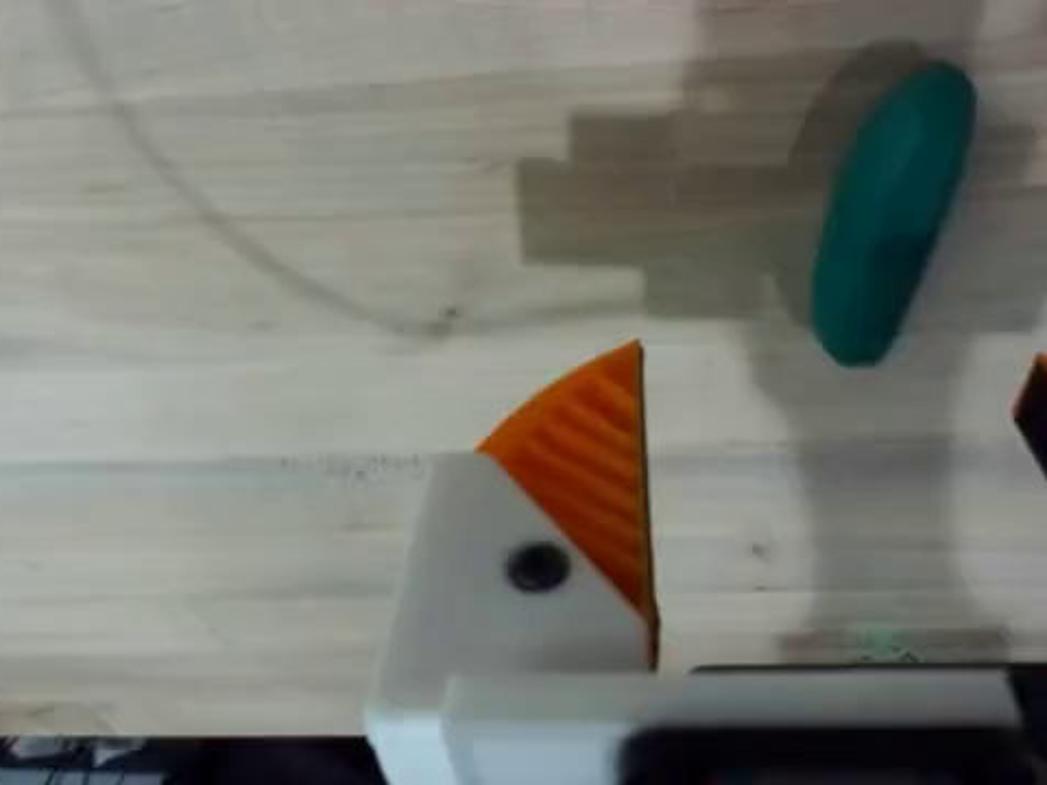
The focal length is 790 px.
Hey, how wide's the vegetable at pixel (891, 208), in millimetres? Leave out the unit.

30

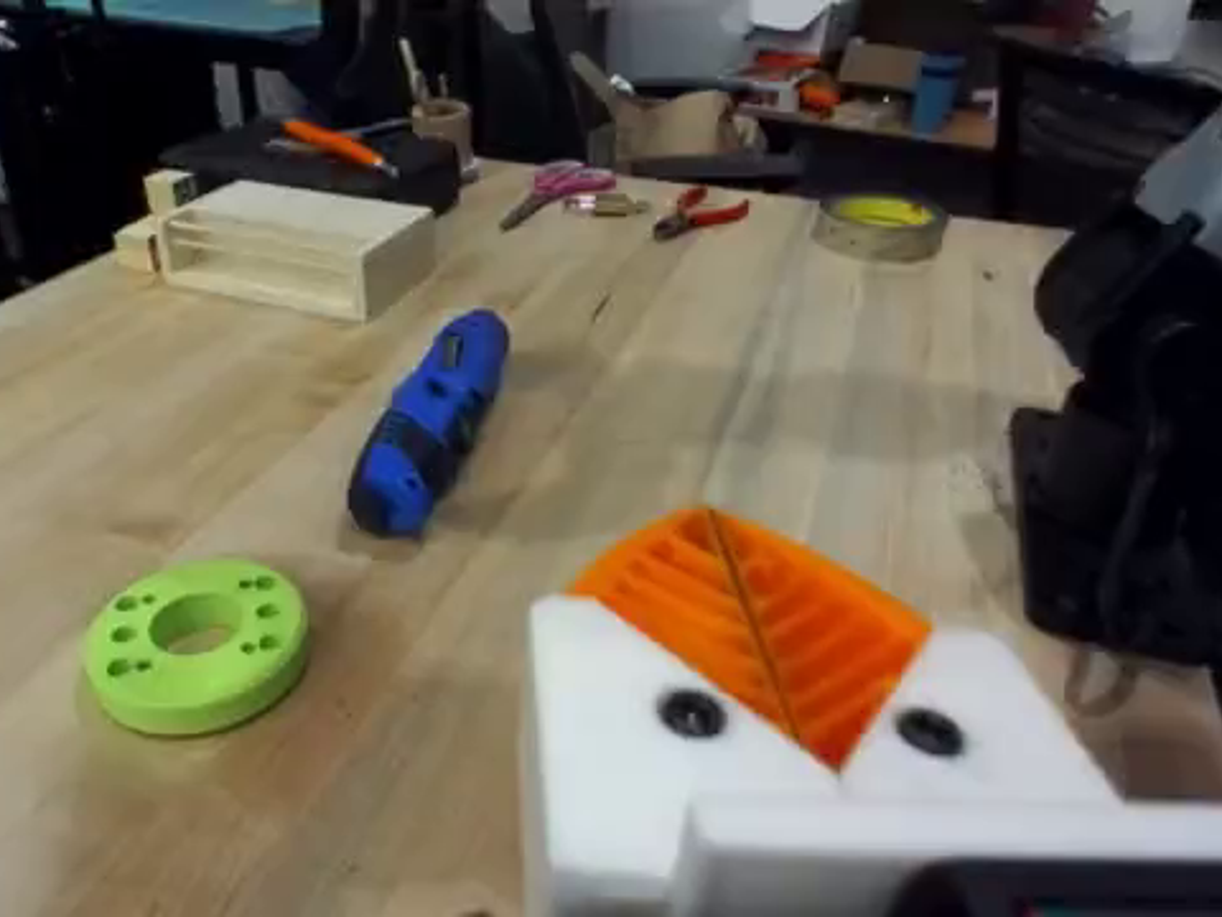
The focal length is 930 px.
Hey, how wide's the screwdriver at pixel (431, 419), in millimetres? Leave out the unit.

50

